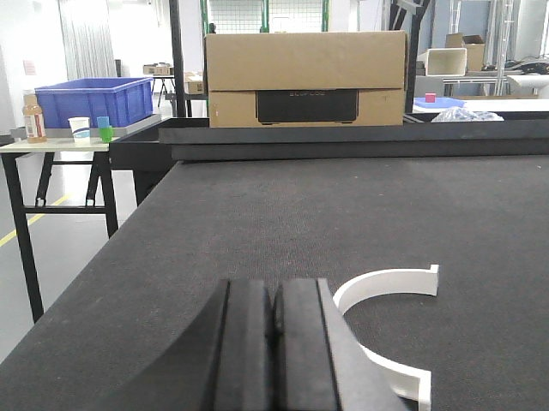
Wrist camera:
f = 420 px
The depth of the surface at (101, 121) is 57.5 in.
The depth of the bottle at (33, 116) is 58.0 in.
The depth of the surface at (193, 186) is 32.9 in.
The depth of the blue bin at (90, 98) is 61.4 in.
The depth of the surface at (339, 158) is 40.0 in.
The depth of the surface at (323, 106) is 39.6 in.
